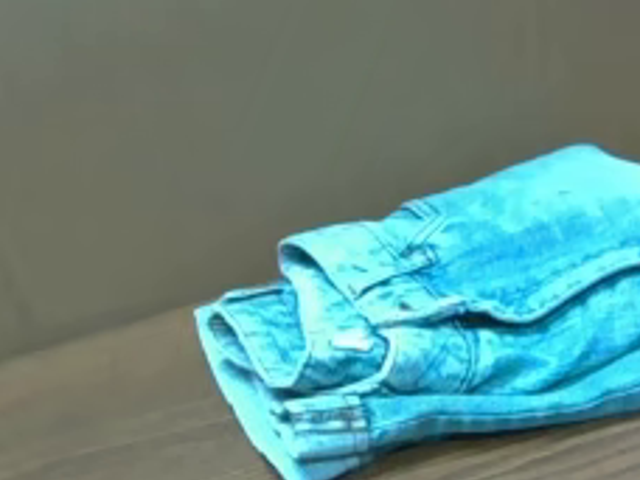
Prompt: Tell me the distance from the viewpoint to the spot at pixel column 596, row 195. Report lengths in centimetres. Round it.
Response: 52 centimetres

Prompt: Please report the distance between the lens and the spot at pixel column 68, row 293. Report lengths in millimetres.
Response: 619 millimetres

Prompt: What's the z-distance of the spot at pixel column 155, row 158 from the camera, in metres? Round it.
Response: 0.60 metres

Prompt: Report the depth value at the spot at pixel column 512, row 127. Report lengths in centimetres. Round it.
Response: 65 centimetres

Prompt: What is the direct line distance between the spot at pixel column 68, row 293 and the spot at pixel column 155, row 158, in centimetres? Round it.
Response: 11 centimetres

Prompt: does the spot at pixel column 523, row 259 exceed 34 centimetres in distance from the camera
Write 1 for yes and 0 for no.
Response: 1

